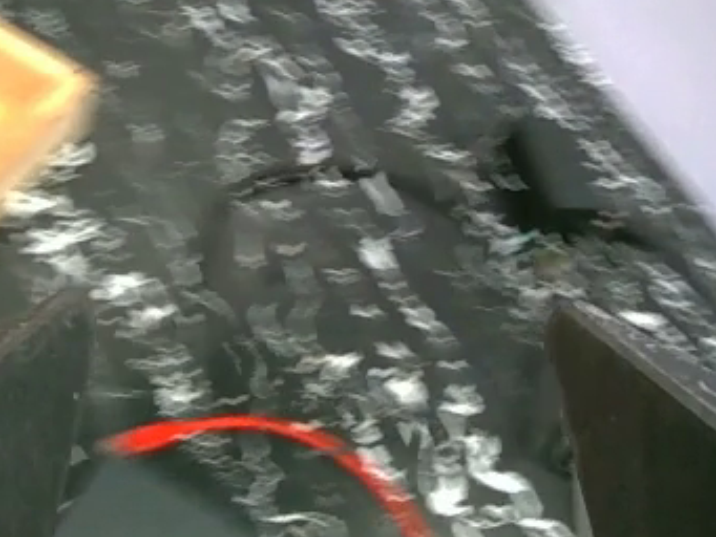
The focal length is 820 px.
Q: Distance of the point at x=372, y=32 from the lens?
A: around 771 mm
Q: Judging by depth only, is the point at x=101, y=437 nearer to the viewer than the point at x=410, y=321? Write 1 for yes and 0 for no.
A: 1
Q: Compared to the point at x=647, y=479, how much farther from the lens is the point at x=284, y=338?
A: around 435 mm
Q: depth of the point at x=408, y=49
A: around 778 mm
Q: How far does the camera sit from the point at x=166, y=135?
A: around 602 mm
